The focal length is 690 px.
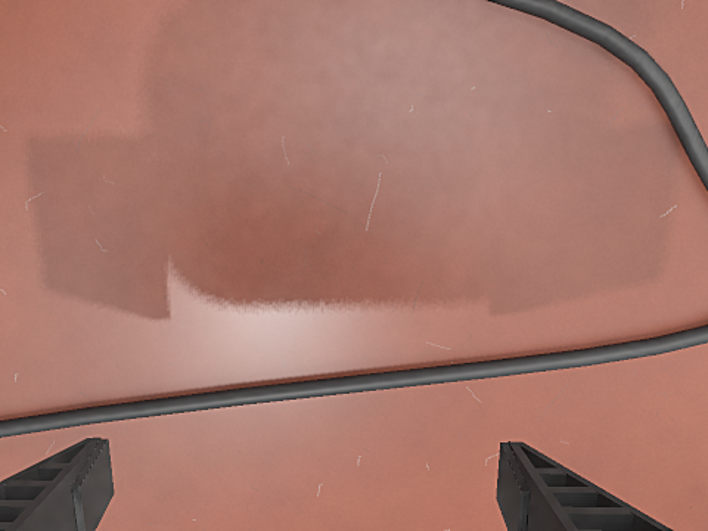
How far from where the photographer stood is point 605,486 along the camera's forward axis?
243 millimetres

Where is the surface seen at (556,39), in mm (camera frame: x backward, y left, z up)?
(-201, -58, 65)

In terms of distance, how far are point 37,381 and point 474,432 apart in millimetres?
147

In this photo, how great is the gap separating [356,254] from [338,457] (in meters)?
0.07

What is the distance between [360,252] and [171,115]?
2.78 inches

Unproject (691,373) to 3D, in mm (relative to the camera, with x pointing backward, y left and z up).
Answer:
(-233, -110, -36)

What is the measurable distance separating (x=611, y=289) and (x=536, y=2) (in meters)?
0.09

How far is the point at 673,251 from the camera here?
0.22 m

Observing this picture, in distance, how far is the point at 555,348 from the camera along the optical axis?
0.23 meters

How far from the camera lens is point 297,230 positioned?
21.3 cm

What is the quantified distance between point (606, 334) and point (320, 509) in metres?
0.11

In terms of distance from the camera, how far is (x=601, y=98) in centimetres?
20.6

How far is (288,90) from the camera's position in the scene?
0.20 metres

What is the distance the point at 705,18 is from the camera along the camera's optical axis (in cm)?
20.2

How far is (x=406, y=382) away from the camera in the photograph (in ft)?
0.73

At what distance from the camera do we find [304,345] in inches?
8.79

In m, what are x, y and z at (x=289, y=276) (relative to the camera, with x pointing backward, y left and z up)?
(-0.217, 0.020, -0.004)

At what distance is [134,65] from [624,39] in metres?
0.14
